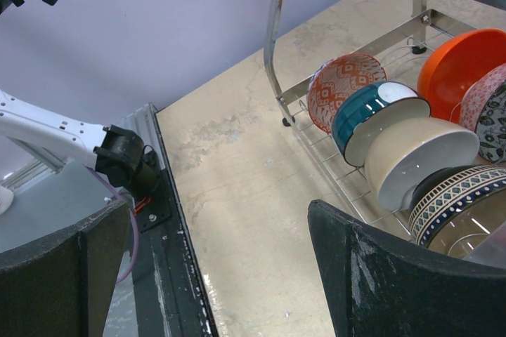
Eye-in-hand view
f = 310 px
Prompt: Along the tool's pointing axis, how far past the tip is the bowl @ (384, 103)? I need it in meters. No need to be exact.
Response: 0.18 meters

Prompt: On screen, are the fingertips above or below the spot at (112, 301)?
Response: Above

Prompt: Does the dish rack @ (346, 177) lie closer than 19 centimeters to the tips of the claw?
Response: No

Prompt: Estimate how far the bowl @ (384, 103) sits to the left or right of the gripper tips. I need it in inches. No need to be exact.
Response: 7 inches to the right

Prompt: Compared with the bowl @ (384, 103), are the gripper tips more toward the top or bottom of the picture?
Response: Bottom

